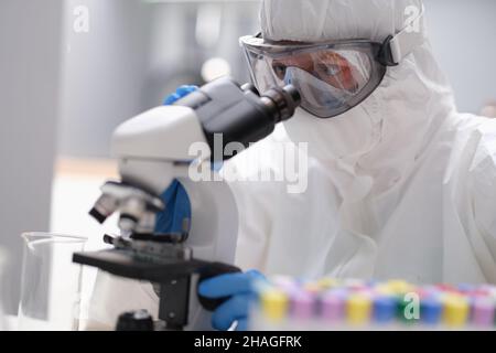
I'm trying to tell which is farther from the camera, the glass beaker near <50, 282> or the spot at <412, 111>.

The spot at <412, 111>.

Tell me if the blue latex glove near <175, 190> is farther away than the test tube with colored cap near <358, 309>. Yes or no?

Yes.

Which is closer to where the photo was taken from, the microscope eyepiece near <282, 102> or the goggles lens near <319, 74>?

The microscope eyepiece.

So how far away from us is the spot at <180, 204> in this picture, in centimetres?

96.7 cm.

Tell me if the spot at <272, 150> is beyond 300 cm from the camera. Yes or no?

No.

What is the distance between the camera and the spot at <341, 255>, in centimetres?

118.1 cm.

